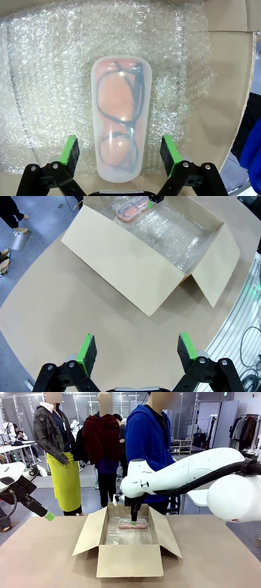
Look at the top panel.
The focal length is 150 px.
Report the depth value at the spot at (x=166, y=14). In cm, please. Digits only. 14.1
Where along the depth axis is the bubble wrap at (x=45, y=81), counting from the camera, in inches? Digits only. 5.7
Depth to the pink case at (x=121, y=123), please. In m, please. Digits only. 0.156
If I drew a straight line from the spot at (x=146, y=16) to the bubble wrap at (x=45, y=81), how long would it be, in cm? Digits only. 13.1
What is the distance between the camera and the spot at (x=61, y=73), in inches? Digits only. 5.7
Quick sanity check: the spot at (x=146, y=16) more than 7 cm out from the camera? yes
